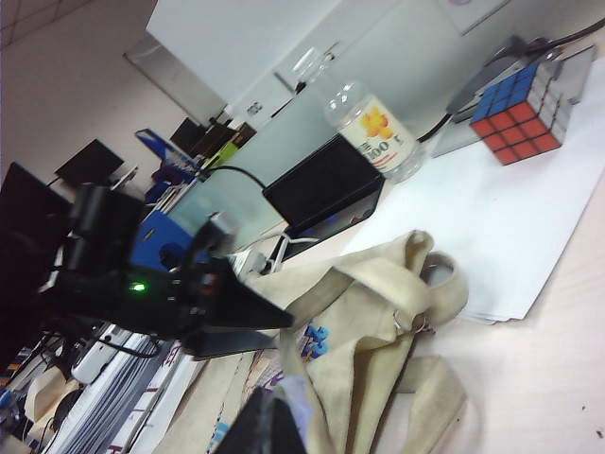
How far is the surface at (474, 432) from where the picture was taken? Give it in centimeters. Reply in plain English.

I'd say 26.0 cm.

Which lies at the greater depth: the surface at (36, 91) or the surface at (356, 359)? Reply in plain English.

The surface at (36, 91) is more distant.

how much deeper in the frame is the surface at (385, 129) than the surface at (343, 426)
Give it in centimeters. Reply in plain English.

That's about 24.0 cm.

Guess how far the surface at (468, 357) is from the lens. Give it in centimeters. Reply in plain English.

Depth: 30.1 cm.

How much is the distance from the surface at (369, 41) to the surface at (36, 91)? Give it in centimeters. Reply in plain English.

About 482.5 cm, straight-line.

Camera distance of the surface at (369, 41)? Give it in centimeters. Reply in plain English.

Maybe 56.2 cm.

Length of the straight line joining the surface at (474, 432) and the surface at (385, 129)? Give it in centimeters. Reply in plain English.

Around 37.7 cm.

